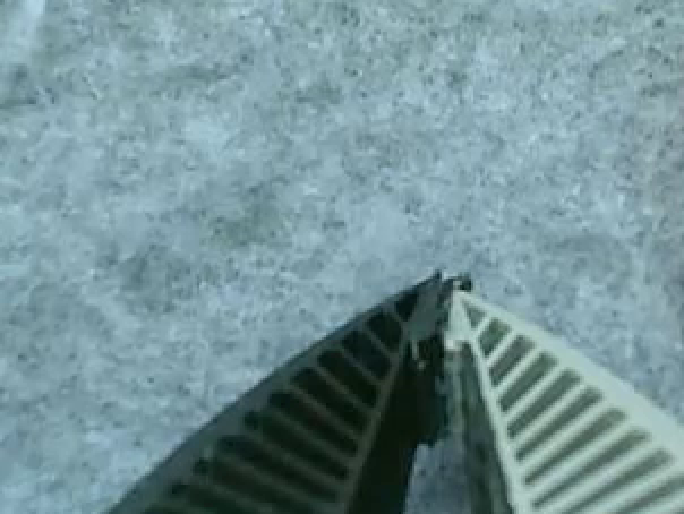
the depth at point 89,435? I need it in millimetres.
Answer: 142 millimetres.
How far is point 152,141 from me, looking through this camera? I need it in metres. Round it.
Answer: 0.14 metres.
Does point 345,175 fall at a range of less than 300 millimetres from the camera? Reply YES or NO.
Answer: YES.
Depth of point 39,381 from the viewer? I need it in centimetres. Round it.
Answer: 14 centimetres.
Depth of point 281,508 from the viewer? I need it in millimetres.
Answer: 94 millimetres.
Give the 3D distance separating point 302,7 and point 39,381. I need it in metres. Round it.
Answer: 0.06 metres.
